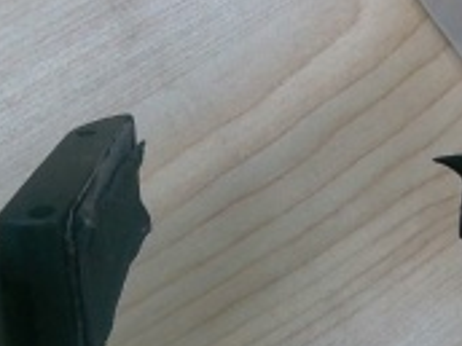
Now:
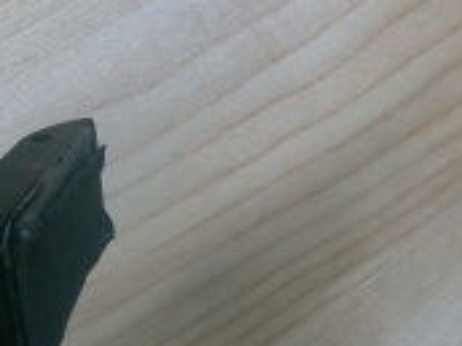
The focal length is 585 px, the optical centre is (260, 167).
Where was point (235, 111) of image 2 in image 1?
[204, 209]
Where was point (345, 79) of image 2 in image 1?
[300, 178]
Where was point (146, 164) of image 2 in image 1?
hidden
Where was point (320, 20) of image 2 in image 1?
[280, 124]
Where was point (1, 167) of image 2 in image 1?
on the gripper
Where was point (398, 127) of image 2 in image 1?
[346, 220]
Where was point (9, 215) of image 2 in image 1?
on the gripper
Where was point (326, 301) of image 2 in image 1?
out of view
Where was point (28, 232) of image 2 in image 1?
on the gripper
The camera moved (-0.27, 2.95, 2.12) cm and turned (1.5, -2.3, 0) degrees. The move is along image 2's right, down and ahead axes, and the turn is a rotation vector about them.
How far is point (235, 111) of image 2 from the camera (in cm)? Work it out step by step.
Same point in image 1: (204, 209)
Lens distortion: small
Without the rotation = (204, 209) rotated by (-1.5, 2.3, 0) degrees = (228, 224)
Disparity in y = 224 − 111 = 113 px
Pixels from centre = 224 − 167 = 57 px
Depth = (focal length × move down − pixels from centre × move ahead) / disparity = (585 × 2.95 − 57 × 2.12) / 113 = (1725.75 − 120.84) / 113 = 1604.91 / 113 = 14.2 cm
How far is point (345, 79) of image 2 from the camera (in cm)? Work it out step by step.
Same point in image 1: (300, 178)
Lens distortion: small
Without the rotation = (300, 178) rotated by (-1.5, 2.3, 0) degrees = (324, 193)
Disparity in y = 193 − 79 = 114 px
Pixels from centre = 193 − 167 = 26 px
Depth = (focal length × move down − pixels from centre × move ahead) / disparity = (585 × 2.95 − 26 × 2.12) / 114 = (1725.75 − 55.12) / 114 = 1670.63 / 114 = 14.7 cm
